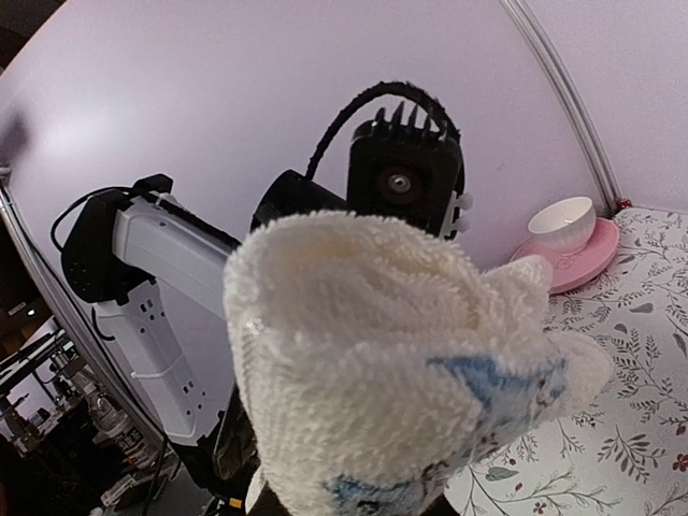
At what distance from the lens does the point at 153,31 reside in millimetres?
490

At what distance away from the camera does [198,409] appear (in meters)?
0.376

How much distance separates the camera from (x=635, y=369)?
273mm

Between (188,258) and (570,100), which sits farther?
(570,100)

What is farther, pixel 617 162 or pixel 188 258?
pixel 617 162

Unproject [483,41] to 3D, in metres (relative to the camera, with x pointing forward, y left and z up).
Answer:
(0.530, -0.238, 0.370)

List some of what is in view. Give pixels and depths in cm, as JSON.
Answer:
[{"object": "pink saucer", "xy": [584, 264], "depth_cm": 46.6}]

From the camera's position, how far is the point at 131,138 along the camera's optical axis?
0.527 metres

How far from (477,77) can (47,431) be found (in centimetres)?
382.8

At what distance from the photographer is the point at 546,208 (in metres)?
0.577

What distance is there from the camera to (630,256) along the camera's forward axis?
1.373 ft

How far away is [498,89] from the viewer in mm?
550

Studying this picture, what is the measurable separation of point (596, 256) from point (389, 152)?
0.500 meters

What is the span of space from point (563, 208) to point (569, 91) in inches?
8.44

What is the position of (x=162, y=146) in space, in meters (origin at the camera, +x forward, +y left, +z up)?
(0.534, 0.301, 0.179)

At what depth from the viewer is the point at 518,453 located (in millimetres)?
289

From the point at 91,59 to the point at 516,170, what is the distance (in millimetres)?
793
